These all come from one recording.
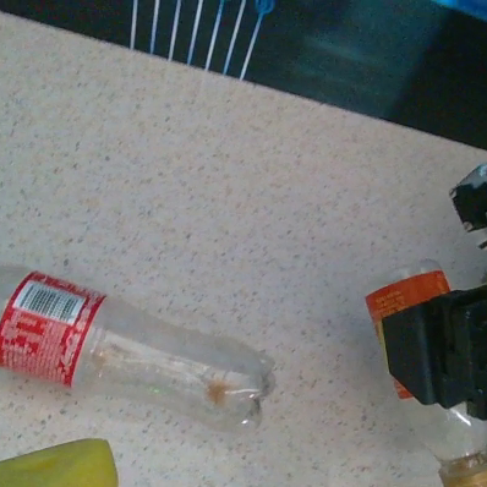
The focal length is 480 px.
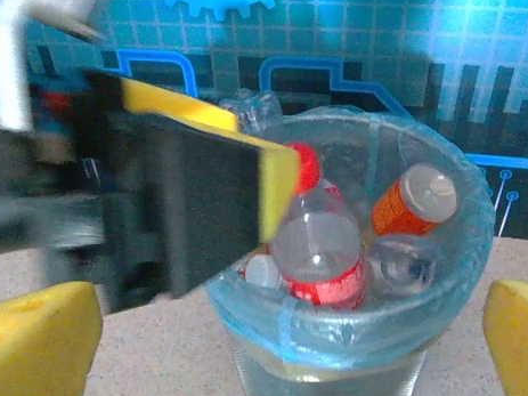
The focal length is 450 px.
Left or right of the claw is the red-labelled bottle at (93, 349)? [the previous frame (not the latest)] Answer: left
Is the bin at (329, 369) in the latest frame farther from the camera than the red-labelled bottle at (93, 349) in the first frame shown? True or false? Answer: true
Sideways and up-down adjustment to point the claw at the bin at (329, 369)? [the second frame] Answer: right 3.1 cm / down 22.7 cm
